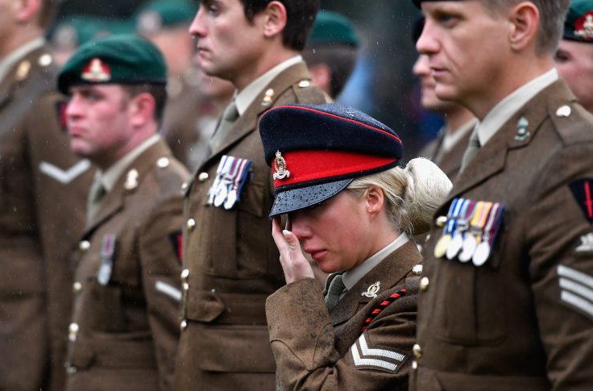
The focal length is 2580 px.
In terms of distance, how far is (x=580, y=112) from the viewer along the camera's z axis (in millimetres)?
6376

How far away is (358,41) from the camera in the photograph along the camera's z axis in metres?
14.4

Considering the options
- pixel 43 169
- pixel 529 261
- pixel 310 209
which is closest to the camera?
pixel 529 261

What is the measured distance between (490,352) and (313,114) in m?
1.61

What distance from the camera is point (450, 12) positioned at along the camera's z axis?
659cm

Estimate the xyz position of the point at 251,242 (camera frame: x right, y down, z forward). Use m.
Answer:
(-0.16, 0.17, 9.41)

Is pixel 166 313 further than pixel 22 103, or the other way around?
pixel 22 103

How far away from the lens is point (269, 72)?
9895 mm

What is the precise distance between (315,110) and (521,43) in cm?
131

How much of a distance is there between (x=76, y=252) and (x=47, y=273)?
505 millimetres

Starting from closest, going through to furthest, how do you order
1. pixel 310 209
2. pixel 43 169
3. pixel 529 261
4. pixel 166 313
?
1. pixel 529 261
2. pixel 310 209
3. pixel 166 313
4. pixel 43 169

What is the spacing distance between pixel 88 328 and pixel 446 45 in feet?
16.3

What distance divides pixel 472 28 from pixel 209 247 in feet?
10.3

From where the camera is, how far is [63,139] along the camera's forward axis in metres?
13.7

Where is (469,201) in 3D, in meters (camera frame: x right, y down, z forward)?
(0.43, 0.02, 6.39)

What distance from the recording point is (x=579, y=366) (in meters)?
5.85

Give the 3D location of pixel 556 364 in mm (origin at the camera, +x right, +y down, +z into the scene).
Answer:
(601, 391, 5968)

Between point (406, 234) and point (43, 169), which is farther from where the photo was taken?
point (43, 169)

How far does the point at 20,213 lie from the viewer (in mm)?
13717

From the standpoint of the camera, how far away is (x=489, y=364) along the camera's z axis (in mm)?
6220

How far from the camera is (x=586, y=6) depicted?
965 cm

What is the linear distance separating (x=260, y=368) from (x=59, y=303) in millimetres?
3938

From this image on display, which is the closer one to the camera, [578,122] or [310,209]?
[578,122]
